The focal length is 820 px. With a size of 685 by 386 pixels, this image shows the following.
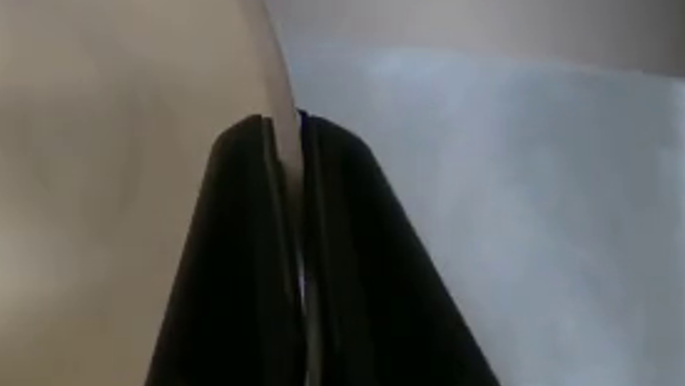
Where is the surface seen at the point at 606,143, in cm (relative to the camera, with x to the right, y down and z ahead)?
(21.3, -4.2, 70.4)

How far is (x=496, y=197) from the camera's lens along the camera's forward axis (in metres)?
0.704

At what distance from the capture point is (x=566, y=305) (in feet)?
2.309

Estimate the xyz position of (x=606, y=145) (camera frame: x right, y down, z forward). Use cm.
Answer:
(21.3, -4.0, 70.4)

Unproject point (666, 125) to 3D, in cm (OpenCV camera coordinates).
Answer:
(26.0, -5.6, 70.3)

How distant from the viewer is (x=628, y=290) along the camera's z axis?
0.704 metres

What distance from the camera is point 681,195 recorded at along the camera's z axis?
702mm

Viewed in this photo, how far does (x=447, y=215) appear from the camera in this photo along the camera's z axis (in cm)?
70.4

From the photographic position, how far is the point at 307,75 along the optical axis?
2.316 ft

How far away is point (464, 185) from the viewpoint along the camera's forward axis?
70.4 centimetres

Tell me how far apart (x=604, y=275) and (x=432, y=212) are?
5.75 inches

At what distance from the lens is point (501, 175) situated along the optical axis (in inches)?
27.72

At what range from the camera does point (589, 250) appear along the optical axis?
70.4cm
